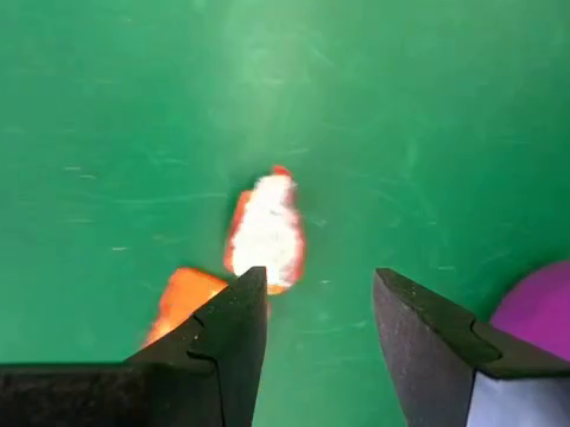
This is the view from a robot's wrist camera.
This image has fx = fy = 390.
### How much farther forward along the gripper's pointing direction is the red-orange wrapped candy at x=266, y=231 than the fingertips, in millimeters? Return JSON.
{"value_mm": 76}

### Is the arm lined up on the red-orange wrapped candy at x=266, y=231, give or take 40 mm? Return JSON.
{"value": true}

